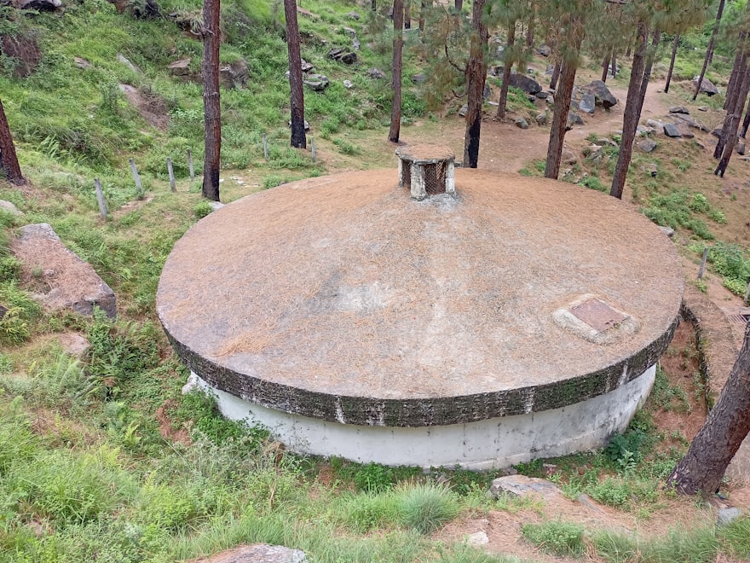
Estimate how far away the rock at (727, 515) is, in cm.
539.8
